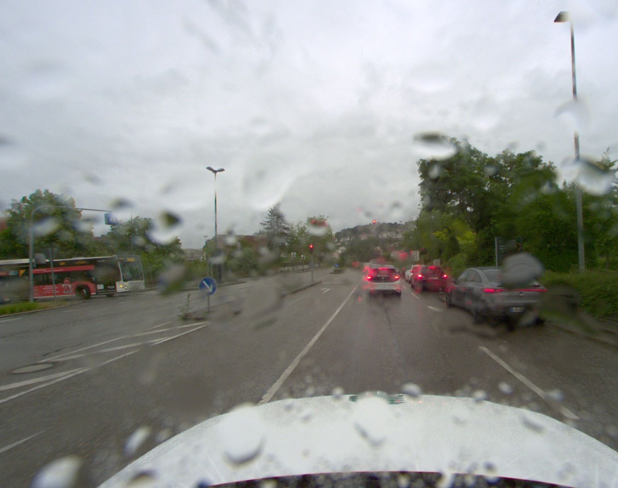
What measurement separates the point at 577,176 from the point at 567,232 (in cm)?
308

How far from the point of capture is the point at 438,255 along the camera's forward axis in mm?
39718

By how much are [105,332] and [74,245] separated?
40.8m

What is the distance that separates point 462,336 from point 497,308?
144 centimetres

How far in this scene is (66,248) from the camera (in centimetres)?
4319

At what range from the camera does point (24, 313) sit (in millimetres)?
15749

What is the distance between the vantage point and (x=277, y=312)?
1149cm

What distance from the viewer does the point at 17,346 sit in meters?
8.26

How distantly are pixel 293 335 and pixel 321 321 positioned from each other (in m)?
1.84

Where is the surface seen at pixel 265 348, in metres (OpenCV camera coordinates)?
(-0.77, 1.97, 6.60)

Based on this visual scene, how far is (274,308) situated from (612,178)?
29.0 m

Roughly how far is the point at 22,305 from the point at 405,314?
1607cm

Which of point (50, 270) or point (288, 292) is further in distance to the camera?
point (50, 270)

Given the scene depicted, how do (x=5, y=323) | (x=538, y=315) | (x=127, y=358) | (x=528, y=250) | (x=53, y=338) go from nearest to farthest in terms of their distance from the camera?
(x=127, y=358), (x=538, y=315), (x=53, y=338), (x=5, y=323), (x=528, y=250)

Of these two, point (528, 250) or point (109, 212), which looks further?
point (109, 212)

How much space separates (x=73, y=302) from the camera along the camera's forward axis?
20595mm

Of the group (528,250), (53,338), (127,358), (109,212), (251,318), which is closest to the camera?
(127,358)

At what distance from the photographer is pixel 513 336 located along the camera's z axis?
6.50 m

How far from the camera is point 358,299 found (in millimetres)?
14781

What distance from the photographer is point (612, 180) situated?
23.5 meters

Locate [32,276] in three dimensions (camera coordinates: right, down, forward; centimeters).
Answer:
(-1718, 218, 2532)

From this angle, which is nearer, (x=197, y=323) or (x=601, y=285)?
(x=601, y=285)

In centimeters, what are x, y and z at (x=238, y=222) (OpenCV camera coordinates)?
(-210, -64, 1154)
